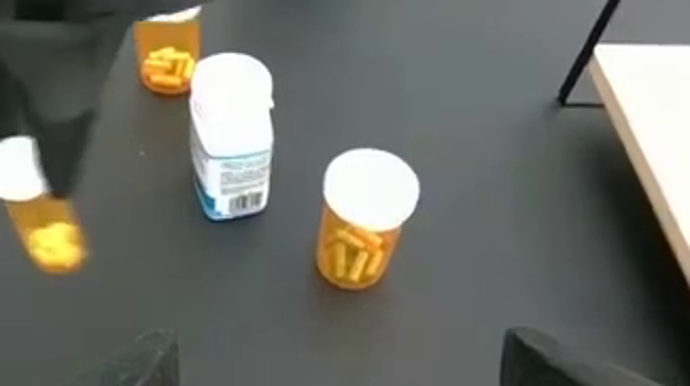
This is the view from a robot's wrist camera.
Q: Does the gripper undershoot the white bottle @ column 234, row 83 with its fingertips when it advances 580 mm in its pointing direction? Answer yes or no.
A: no
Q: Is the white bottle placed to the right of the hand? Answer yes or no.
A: no
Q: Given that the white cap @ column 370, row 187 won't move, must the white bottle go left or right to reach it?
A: right
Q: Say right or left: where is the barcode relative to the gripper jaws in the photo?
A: left
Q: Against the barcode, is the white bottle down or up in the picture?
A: up
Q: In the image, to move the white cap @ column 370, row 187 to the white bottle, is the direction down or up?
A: up
